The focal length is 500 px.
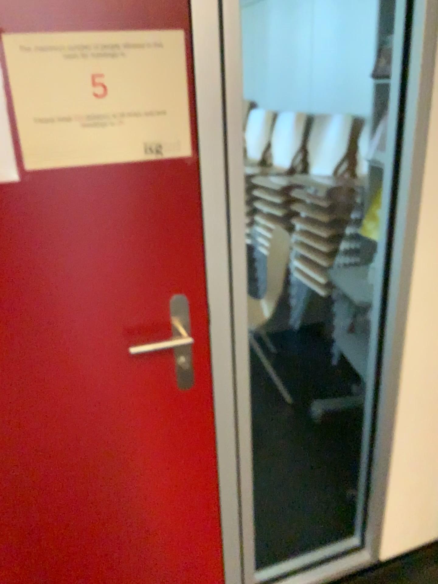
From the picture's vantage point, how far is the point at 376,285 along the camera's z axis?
1.57 meters

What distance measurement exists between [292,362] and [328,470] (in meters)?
0.88

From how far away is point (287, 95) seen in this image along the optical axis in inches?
104

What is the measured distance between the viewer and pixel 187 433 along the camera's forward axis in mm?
1168

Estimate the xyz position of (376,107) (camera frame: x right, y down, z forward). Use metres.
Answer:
(0.73, -0.82, 2.29)

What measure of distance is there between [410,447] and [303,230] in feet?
5.27

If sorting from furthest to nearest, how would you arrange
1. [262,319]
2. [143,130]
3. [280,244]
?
[280,244], [262,319], [143,130]

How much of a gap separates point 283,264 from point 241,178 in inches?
84.8

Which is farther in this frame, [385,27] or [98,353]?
[385,27]

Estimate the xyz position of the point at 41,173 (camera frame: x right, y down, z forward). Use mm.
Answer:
(-307, -195, 859)

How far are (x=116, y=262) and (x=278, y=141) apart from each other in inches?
109

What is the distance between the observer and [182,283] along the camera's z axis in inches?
40.4

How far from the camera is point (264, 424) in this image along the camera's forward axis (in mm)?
2414

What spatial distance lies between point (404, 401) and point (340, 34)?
261cm

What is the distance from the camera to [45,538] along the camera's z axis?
44.3 inches

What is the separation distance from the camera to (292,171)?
2.91 m

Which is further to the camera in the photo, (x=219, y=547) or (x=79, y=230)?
(x=219, y=547)

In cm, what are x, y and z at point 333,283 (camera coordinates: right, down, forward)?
(62, -1, 267)

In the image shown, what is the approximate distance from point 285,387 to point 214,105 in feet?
6.58

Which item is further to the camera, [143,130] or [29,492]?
[29,492]

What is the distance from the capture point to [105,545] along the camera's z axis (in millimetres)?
1193

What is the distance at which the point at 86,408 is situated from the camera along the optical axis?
1050mm

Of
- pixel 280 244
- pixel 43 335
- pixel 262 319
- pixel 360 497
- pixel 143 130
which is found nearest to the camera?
pixel 143 130
